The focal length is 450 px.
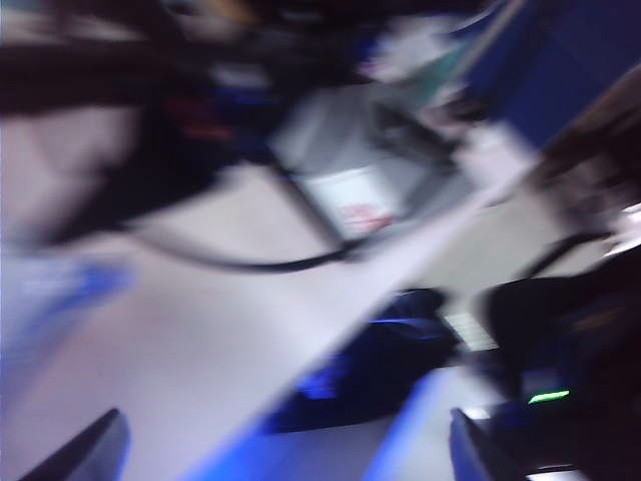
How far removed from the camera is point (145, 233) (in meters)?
0.363

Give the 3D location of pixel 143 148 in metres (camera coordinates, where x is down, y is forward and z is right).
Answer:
(-0.041, 0.203, -0.082)

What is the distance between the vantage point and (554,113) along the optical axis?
0.864m

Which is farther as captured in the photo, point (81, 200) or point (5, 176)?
point (5, 176)

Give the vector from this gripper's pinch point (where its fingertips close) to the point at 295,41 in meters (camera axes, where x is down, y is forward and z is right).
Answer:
(-0.135, 0.125, -0.007)

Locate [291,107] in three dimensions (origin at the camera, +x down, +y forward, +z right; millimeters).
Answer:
(-65, 222, -18)

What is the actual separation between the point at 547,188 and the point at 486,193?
249.0 centimetres

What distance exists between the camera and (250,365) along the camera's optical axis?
13.47 inches

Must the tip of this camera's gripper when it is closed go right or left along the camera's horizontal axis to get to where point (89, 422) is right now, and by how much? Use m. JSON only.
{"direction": "left", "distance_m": 0.132}

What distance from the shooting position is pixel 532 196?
2.694 metres

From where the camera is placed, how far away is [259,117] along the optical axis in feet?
0.676

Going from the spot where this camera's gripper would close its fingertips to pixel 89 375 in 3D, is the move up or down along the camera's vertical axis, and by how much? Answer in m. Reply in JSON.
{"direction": "down", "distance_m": 0.045}

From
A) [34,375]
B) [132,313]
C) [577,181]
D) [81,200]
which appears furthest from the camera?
[577,181]

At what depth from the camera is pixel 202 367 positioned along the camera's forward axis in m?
0.324

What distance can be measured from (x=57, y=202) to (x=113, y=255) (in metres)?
0.058

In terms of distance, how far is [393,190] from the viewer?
567 mm

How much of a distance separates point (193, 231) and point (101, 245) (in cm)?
7.3

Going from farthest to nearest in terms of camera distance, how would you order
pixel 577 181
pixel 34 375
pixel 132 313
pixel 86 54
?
pixel 577 181 > pixel 86 54 > pixel 132 313 > pixel 34 375

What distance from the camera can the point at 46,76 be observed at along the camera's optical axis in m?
0.375

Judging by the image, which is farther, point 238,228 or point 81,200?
point 238,228

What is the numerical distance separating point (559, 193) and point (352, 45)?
9.841 ft

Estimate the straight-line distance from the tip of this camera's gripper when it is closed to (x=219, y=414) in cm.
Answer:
23.9

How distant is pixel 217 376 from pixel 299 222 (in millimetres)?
183

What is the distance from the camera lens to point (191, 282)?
0.358 m

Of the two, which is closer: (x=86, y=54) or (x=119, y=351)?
(x=119, y=351)

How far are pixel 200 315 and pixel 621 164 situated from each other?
293.0 centimetres

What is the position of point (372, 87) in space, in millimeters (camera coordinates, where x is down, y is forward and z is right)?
(-236, 696, 66)
